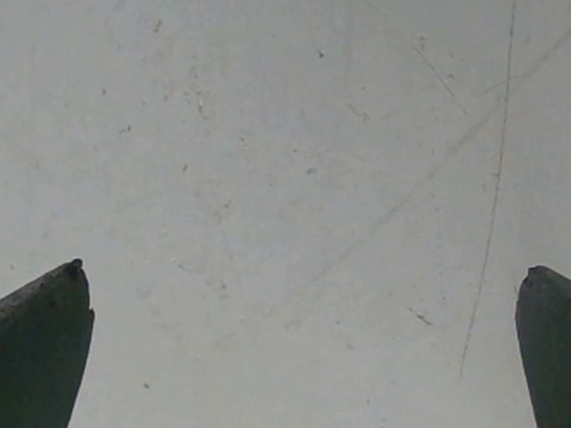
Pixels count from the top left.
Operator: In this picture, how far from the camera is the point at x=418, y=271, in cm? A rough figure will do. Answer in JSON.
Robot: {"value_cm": 30}
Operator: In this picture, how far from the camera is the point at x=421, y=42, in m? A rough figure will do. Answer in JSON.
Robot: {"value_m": 0.28}
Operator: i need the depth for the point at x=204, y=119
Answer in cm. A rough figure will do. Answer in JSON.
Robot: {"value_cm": 33}
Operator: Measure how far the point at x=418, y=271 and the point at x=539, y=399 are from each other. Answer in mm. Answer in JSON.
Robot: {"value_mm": 167}
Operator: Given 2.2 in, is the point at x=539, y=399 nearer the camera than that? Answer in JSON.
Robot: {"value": false}
